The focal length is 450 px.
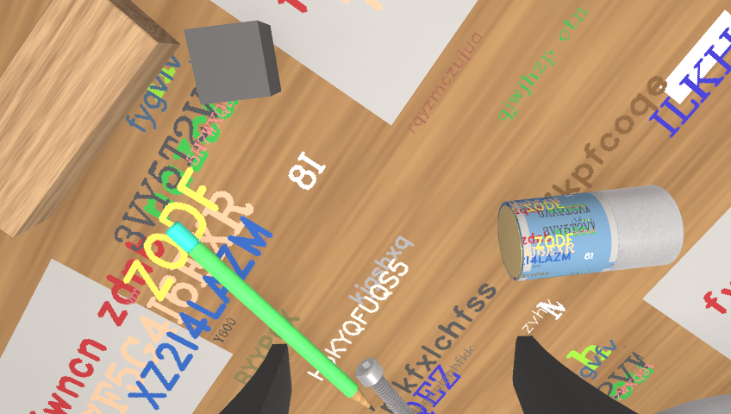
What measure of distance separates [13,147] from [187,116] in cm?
6.1

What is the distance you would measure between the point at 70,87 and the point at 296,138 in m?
0.081

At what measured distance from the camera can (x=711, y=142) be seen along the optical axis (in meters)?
0.194

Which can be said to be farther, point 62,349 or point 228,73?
point 62,349

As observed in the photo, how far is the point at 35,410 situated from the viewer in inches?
9.00

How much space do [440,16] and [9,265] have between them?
0.706ft

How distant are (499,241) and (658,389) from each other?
125 millimetres

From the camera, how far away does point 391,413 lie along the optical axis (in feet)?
0.770

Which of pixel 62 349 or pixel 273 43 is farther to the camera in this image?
pixel 62 349

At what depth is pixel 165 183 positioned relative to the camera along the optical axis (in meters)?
0.194

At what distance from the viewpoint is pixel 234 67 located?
15.6cm

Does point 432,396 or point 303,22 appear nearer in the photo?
point 303,22

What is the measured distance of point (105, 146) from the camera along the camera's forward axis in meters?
0.188

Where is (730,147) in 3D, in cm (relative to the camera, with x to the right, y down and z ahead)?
(15.7, -2.5, 19.5)

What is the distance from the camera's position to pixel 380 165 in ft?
0.634

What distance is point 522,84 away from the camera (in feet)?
0.604

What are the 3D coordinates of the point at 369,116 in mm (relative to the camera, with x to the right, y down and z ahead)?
(2, -37, 187)
